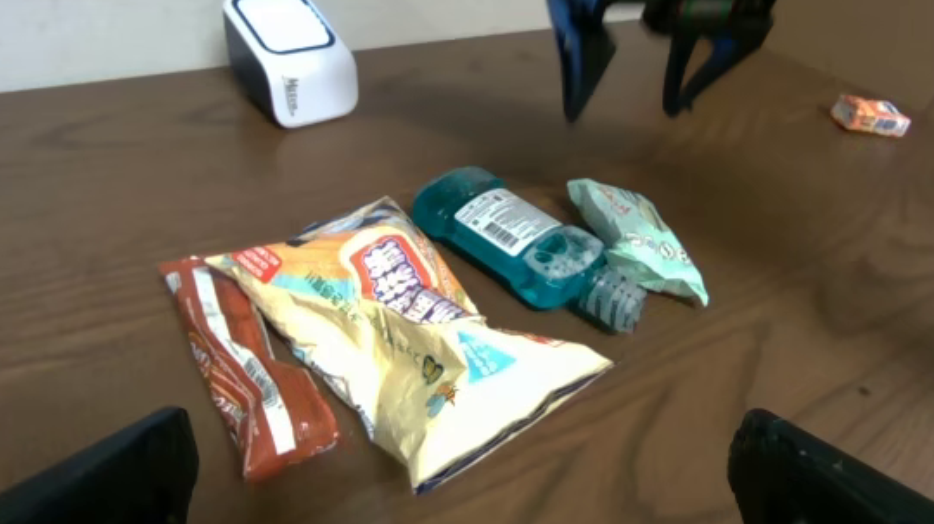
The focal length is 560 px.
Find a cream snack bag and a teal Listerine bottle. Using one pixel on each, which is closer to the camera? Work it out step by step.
Cream snack bag: at (448, 384), depth ≈ 24.4 cm
Teal Listerine bottle: at (542, 255), depth ≈ 36.7 cm
Compare the depths: 24.4 < 36.7
Closer: cream snack bag
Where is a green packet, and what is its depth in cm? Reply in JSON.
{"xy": [649, 256], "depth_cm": 37.8}
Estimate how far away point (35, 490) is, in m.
0.068
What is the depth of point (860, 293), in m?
0.445
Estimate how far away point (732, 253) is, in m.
0.464
